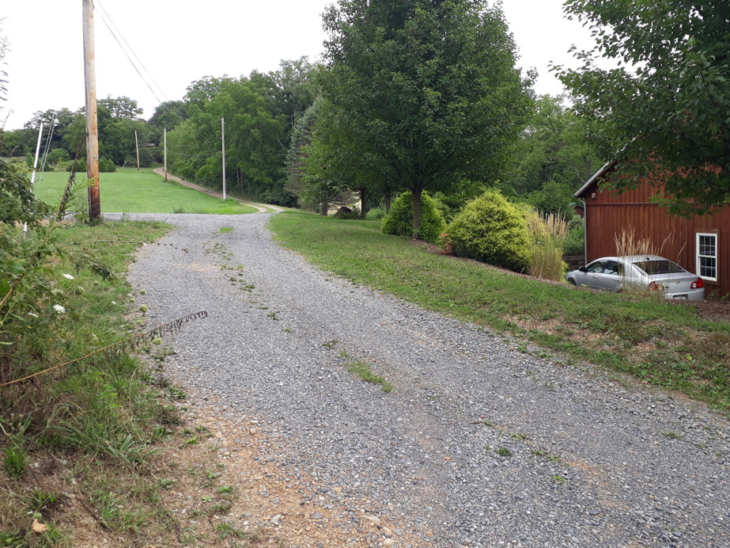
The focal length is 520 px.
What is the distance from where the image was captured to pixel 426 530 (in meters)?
3.08

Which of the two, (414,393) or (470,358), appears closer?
(414,393)

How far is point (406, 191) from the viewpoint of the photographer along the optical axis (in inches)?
862

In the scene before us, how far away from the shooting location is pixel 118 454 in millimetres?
3313

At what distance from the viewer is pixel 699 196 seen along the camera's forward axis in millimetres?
8688

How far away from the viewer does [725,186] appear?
823 cm

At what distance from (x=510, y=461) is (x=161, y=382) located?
3.07 m

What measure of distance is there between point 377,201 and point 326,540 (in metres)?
35.9

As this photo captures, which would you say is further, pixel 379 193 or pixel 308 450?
pixel 379 193

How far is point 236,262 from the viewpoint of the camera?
38.7 ft

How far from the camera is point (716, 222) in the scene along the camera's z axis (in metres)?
15.4

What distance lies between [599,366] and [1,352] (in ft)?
18.9

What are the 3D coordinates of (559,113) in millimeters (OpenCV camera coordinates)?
(16326, -13461, 43653)

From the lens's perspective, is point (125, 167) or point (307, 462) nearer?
point (307, 462)

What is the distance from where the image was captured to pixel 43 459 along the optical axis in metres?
3.06

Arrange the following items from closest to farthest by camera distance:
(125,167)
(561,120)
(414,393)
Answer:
(414,393)
(561,120)
(125,167)

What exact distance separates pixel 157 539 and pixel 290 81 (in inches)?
2251

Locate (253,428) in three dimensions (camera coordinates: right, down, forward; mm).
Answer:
(-887, 1228, 4161)

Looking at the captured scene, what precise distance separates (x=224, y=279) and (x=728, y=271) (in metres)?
14.4

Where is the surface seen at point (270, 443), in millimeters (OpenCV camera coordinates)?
(-717, 1278, 3953)

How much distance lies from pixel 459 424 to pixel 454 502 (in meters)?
1.14

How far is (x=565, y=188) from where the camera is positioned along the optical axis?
138 ft

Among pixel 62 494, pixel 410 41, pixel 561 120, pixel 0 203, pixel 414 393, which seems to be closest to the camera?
pixel 62 494
